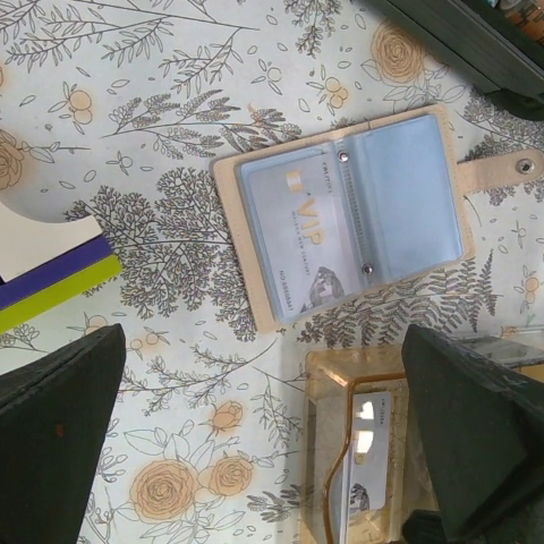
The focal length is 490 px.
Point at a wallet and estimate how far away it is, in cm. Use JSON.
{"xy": [343, 198], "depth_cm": 29.0}
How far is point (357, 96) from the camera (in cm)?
29.6
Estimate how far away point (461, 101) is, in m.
0.322
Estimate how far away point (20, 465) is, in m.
0.087
